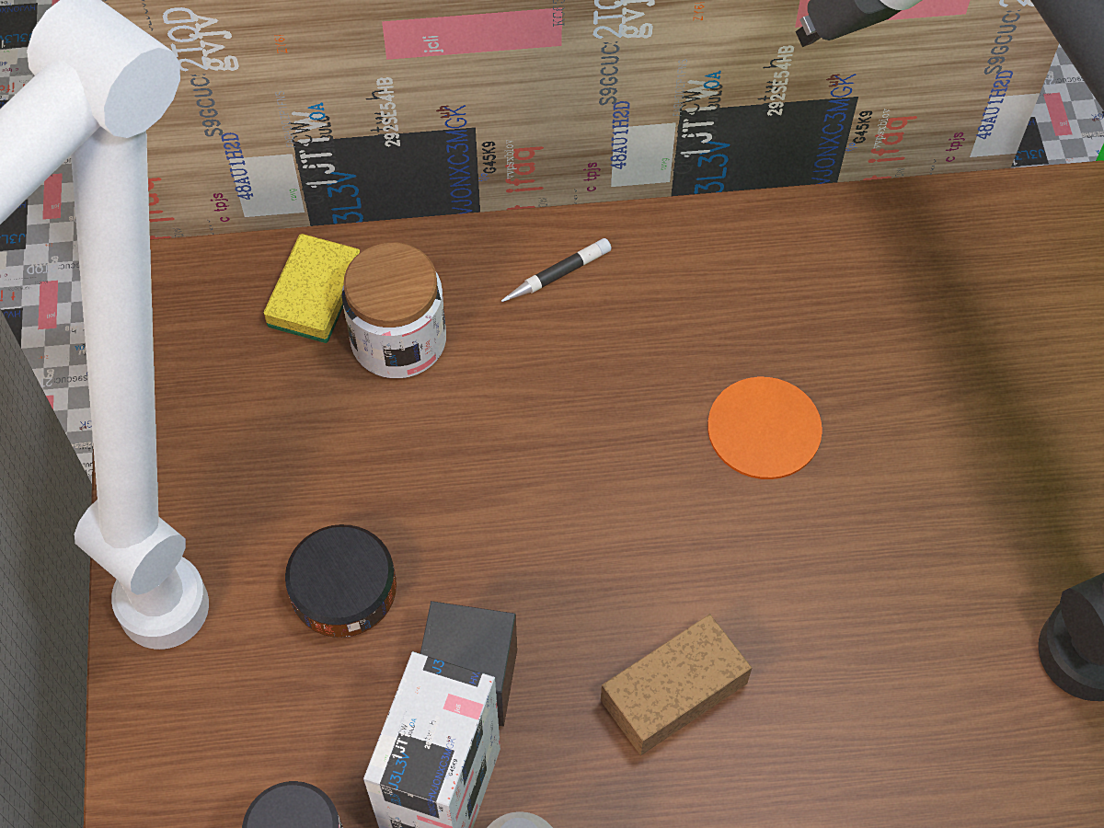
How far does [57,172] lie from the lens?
2458 mm

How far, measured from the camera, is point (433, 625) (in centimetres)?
129.3

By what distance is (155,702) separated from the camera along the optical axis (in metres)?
1.347

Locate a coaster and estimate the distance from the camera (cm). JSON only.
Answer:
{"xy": [764, 428], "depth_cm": 145.8}

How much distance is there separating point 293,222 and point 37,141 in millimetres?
977

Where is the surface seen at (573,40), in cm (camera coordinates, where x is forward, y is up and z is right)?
(165.6, 35.5, 2.1)

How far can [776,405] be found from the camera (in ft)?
4.816

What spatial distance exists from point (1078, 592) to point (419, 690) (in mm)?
484

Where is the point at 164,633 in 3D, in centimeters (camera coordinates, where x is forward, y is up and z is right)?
(134.0, -16.9, -29.8)

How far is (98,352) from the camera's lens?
3.539 ft

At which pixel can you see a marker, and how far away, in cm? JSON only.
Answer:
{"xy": [561, 269], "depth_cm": 152.3}

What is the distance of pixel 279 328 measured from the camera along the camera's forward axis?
59.16 inches

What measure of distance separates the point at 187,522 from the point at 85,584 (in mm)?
528

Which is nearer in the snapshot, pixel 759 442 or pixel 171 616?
pixel 171 616

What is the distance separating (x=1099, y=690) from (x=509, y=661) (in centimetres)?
44.9

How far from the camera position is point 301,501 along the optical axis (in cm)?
142.9

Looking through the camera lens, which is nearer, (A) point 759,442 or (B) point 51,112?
(B) point 51,112

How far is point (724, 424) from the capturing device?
1.459 metres

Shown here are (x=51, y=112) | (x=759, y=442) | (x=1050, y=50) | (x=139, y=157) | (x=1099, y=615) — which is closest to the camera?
(x=51, y=112)
